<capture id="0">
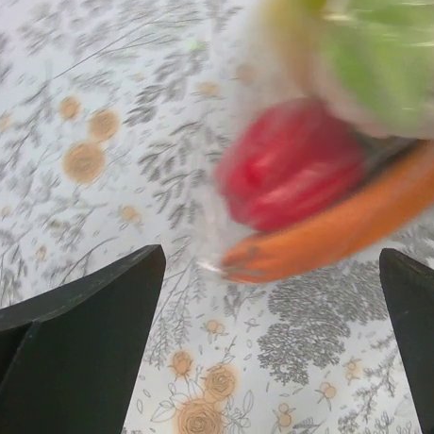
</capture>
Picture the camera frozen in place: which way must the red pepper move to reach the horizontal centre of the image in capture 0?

Left

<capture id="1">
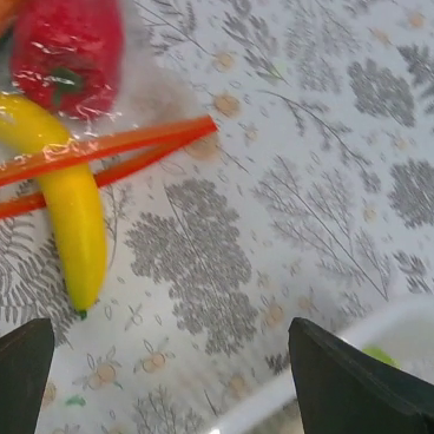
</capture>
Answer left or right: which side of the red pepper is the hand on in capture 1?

Right

